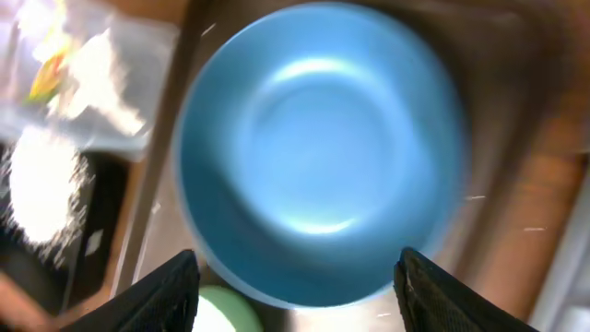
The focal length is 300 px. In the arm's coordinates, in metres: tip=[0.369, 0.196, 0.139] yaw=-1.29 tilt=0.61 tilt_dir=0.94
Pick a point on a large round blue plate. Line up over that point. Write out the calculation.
Large round blue plate: at (318, 151)
Where the gripper would land: (366, 219)
Gap right in the image: about -0.038 m
Gap up in the image: about 0.052 m
Image right, in the arm's axes = (cos(yaw), sin(yaw)) = (cos(-1.29), sin(-1.29)) = (0.277, -0.961)
Image up, in the arm's axes = (-sin(yaw), cos(yaw)) = (0.961, 0.277)
Move = gap right * image right + gap up * image up = -0.038 * (0.277, -0.961) + 0.052 * (0.961, 0.277) = (0.039, 0.051) m
Target = tip + move = (0.369, 0.196) + (0.039, 0.051) = (0.408, 0.247) m
Distance to move = sqrt(0.039^2 + 0.051^2) = 0.064 m
Lined up before the move (within 0.02 m)? 0.064 >= 0.02, so no
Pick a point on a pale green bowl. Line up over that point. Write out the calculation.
Pale green bowl: at (216, 316)
Where the gripper would land: (366, 219)
Gap right in the image: about -0.109 m
Gap up in the image: about -0.077 m
Image right, in the arm's axes = (cos(yaw), sin(yaw)) = (cos(-1.29), sin(-1.29)) = (0.277, -0.961)
Image up, in the arm's axes = (-sin(yaw), cos(yaw)) = (0.961, 0.277)
Move = gap right * image right + gap up * image up = -0.109 * (0.277, -0.961) + (-0.077) * (0.961, 0.277) = (-0.104, 0.083) m
Target = tip + move = (0.369, 0.196) + (-0.104, 0.083) = (0.265, 0.279) m
Distance to move = sqrt((-0.104)^2 + 0.083^2) = 0.133 m
Lined up before the move (within 0.02 m)? 0.133 >= 0.02, so no
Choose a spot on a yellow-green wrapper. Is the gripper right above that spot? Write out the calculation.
Yellow-green wrapper: at (46, 75)
Where the gripper would land: (366, 219)
Gap right in the image: about -0.338 m
Gap up in the image: about 0.141 m
Image right, in the arm's axes = (cos(yaw), sin(yaw)) = (cos(-1.29), sin(-1.29)) = (0.277, -0.961)
Image up, in the arm's axes = (-sin(yaw), cos(yaw)) = (0.961, 0.277)
Move = gap right * image right + gap up * image up = -0.338 * (0.277, -0.961) + 0.141 * (0.961, 0.277) = (0.042, 0.364) m
Target = tip + move = (0.369, 0.196) + (0.042, 0.364) = (0.411, 0.560) m
Distance to move = sqrt(0.042^2 + 0.364^2) = 0.366 m
Lined up (within 0.02 m)? 0.366 >= 0.02, so no
